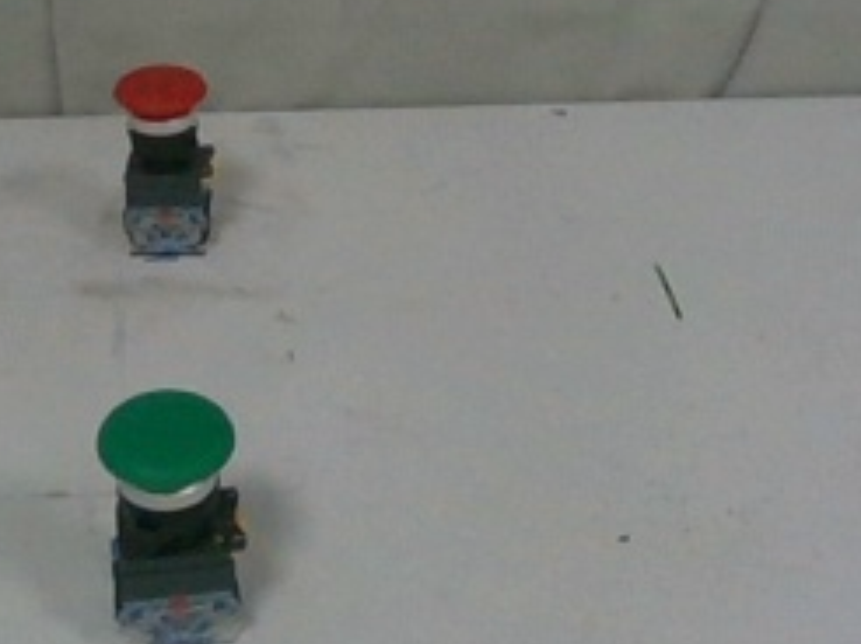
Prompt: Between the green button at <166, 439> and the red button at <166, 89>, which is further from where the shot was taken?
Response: Looks like the red button.

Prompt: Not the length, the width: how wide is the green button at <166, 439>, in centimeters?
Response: 3.9 cm

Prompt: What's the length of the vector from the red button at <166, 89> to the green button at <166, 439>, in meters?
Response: It's about 0.192 m.

